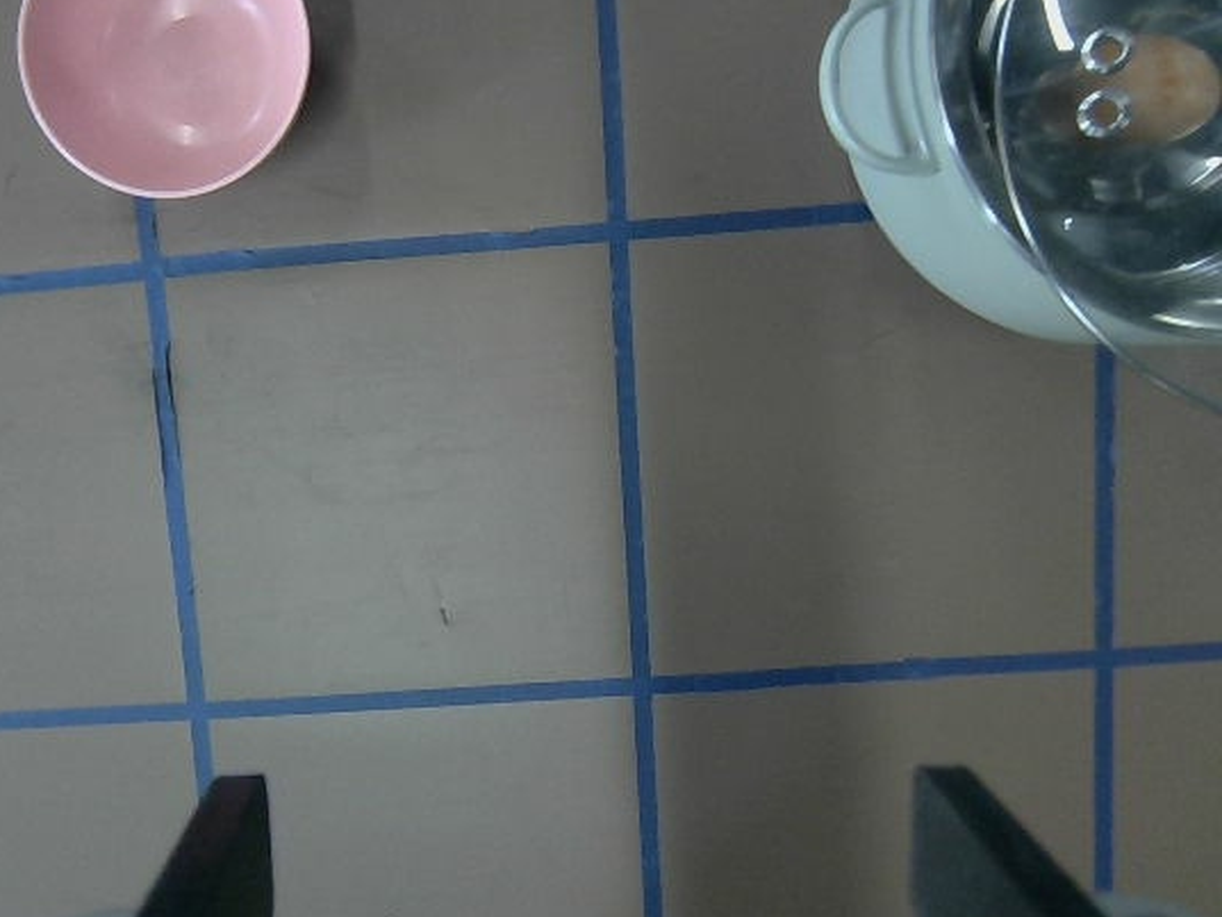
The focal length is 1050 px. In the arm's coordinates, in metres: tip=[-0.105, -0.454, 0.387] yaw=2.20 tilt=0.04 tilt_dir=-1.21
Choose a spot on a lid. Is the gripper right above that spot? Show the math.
Lid: pixel (1109, 78)
Spot straight below the gripper: (555, 457)
Error right in the picture ~ 0.240 m
Error up in the picture ~ 0.174 m
Picture right, in the arm's axes = (cos(yaw), sin(yaw)) = (cos(2.20), sin(2.20)) = (-0.589, 0.808)
Picture up, in the arm's axes = (-sin(yaw), cos(yaw)) = (-0.808, -0.589)
Move = error right * picture right + error up * picture up = 0.240 * (-0.589, 0.808) + 0.174 * (-0.808, -0.589) = (-0.282, 0.091) m
Goal = tip + move = (-0.105, -0.454) + (-0.282, 0.091) = (-0.387, -0.363) m
Distance to move = sqrt((-0.282)**2 + 0.091**2) = 0.296 m
Lined up (within 0.02 m)? 0.296 >= 0.02, so no
